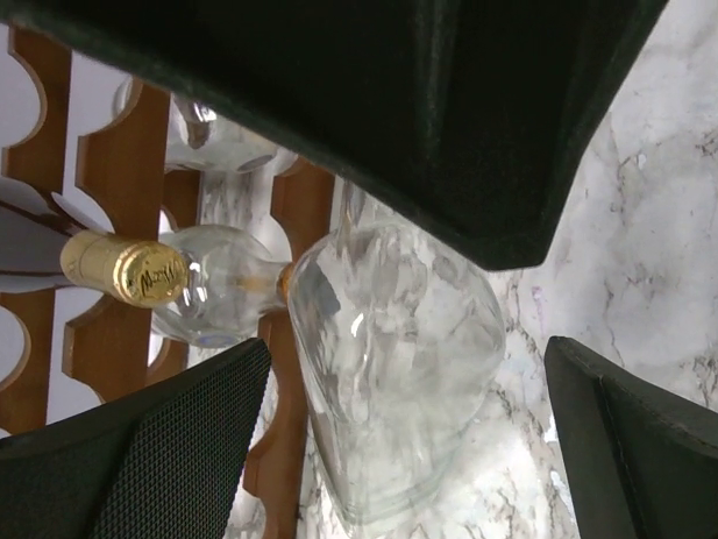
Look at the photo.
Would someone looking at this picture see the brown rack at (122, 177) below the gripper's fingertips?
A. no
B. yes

A. no

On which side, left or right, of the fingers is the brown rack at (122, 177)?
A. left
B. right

A. left

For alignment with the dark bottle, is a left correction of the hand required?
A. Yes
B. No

A. Yes

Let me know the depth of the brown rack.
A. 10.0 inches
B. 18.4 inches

A. 10.0 inches

